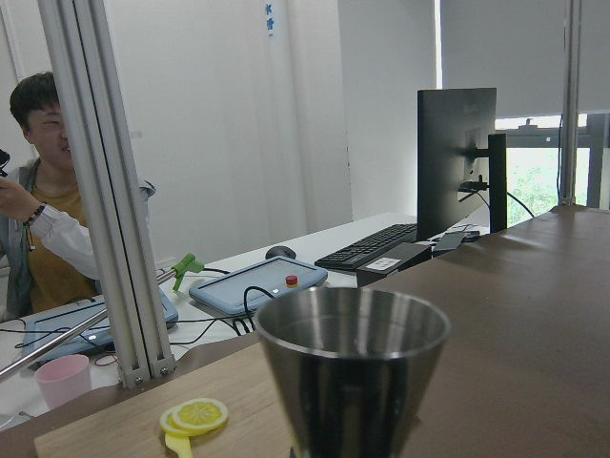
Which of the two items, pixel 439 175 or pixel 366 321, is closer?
pixel 366 321

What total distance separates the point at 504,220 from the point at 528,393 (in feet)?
2.294

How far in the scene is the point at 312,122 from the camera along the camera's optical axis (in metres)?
2.574

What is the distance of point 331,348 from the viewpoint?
0.426 feet

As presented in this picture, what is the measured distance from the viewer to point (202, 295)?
41.64 inches

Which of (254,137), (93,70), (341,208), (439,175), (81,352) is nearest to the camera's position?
(93,70)

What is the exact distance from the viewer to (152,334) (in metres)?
0.567

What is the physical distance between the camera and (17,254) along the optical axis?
1309 mm

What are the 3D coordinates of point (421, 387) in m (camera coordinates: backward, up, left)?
(-0.097, -0.034, -0.025)

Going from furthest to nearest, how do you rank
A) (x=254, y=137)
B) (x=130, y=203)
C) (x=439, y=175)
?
(x=254, y=137) > (x=439, y=175) > (x=130, y=203)

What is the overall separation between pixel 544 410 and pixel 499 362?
0.096 m

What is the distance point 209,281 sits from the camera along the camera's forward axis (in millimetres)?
1149

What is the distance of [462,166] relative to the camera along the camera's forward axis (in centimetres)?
108.6

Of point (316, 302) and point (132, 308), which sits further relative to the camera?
point (132, 308)

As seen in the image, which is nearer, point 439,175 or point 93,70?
point 93,70

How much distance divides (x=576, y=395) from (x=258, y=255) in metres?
1.049

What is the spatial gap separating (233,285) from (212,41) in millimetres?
1975

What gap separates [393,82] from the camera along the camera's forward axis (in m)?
2.606

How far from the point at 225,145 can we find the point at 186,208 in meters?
0.460

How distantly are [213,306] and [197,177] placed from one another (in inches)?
69.91

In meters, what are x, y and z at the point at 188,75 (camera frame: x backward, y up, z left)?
(-2.540, 0.892, 0.672)

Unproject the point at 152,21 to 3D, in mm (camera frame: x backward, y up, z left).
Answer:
(-2380, 1129, 820)

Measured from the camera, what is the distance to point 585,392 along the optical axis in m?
0.479
